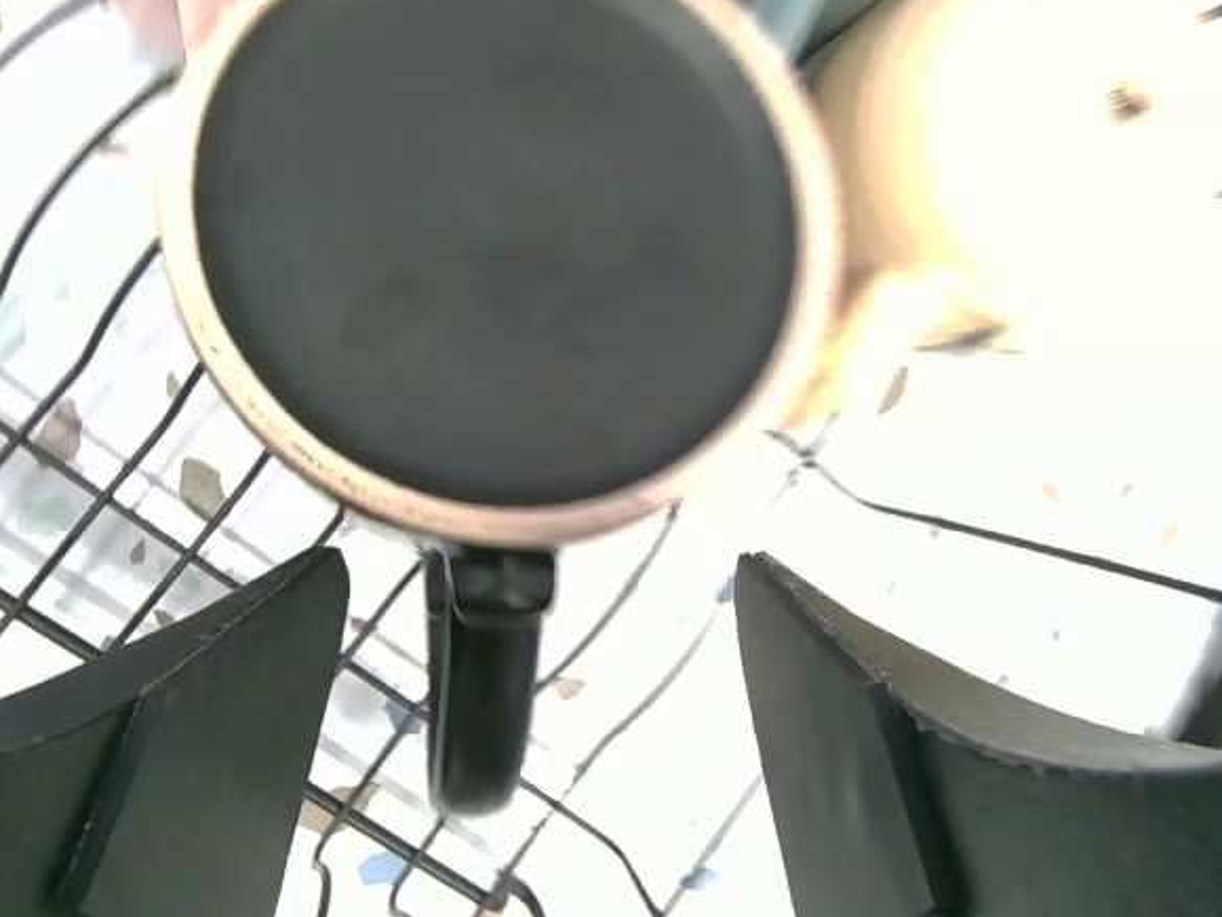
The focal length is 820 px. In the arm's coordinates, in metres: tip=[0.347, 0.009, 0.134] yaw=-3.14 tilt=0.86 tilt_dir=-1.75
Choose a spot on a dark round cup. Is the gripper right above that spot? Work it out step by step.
Dark round cup: at (498, 209)
Where the gripper would land: (539, 572)
Error right in the image ≈ -0.011 m
Error up in the image ≈ 0.059 m
Image right, in the arm's axes = (cos(yaw), sin(yaw)) = (cos(-3.14), sin(-3.14)) = (-1.000, -0.002)
Image up, in the arm's axes = (-sin(yaw), cos(yaw)) = (0.002, -1.000)
Move = error right × image right + error up × image up = -0.011 × (-1.000, -0.002) + 0.059 × (0.002, -1.000) = (0.011, -0.059) m
Goal = tip + move = (0.347, 0.009) + (0.011, -0.059) = (0.358, -0.050) m
Distance to move = √(0.011² + (-0.059)²) = 0.060 m
Lined up (within 0.02 m)? 0.060 ≥ 0.02, so no
